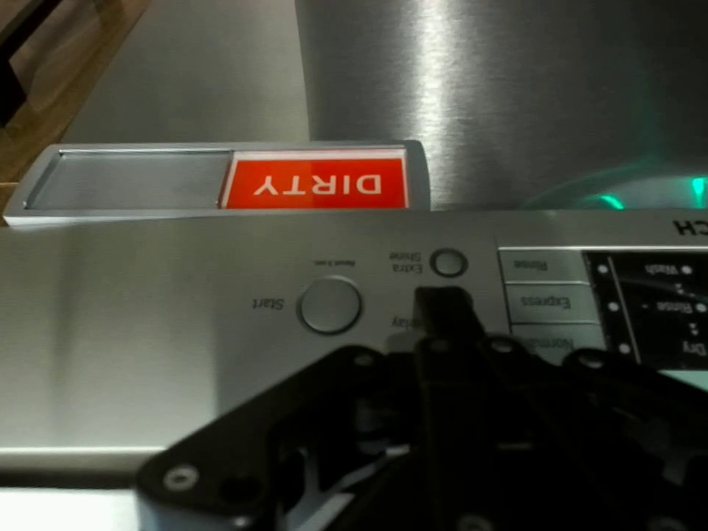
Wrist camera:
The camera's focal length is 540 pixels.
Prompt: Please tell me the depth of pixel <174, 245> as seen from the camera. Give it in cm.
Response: 20.6 centimeters

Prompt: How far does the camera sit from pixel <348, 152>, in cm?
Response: 25.1 centimeters

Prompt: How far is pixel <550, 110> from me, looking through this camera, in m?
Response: 0.285 meters

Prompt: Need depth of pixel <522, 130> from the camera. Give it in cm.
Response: 27.2 centimeters

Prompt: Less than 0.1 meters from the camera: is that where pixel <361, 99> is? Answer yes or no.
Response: no

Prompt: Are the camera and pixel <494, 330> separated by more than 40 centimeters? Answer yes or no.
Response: no

